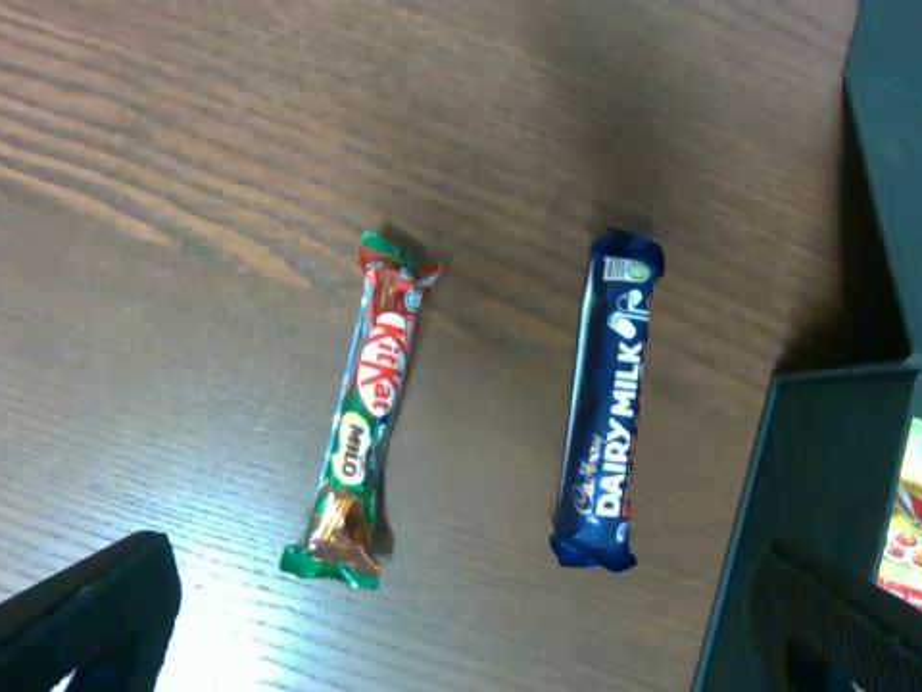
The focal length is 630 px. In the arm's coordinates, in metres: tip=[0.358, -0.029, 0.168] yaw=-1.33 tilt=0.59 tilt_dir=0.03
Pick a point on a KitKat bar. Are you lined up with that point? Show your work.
KitKat bar: pixel (367, 416)
Spot straight below the gripper: (397, 474)
Offset right in the picture: about -0.014 m
Offset up in the picture: about 0.024 m
Picture right, in the arm's axes = (cos(yaw), sin(yaw)) = (cos(-1.33), sin(-1.33)) = (0.238, -0.971)
Picture up, in the arm's axes = (-sin(yaw), cos(yaw)) = (0.971, 0.238)
Move = offset right * picture right + offset up * picture up = -0.014 * (0.238, -0.971) + 0.024 * (0.971, 0.238) = (0.020, 0.019) m
Goal = tip + move = (0.358, -0.029) + (0.020, 0.019) = (0.378, -0.010) m
Length of the move = sqrt(0.020^2 + 0.019^2) = 0.028 m
Lined up (within 0.02 m)? 0.028 >= 0.02, so no
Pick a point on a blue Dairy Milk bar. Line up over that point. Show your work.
Blue Dairy Milk bar: pixel (611, 402)
Spot straight below the gripper: (397, 474)
Offset right in the picture: about 0.087 m
Offset up in the picture: about 0.031 m
Picture right, in the arm's axes = (cos(yaw), sin(yaw)) = (cos(-1.33), sin(-1.33)) = (0.238, -0.971)
Picture up, in the arm's axes = (-sin(yaw), cos(yaw)) = (0.971, 0.238)
Move = offset right * picture right + offset up * picture up = 0.087 * (0.238, -0.971) + 0.031 * (0.971, 0.238) = (0.051, -0.077) m
Goal = tip + move = (0.358, -0.029) + (0.051, -0.077) = (0.409, -0.106) m
Length of the move = sqrt(0.051^2 + (-0.077)^2) = 0.092 m
Lined up before the move (within 0.02 m)? 0.092 >= 0.02, so no
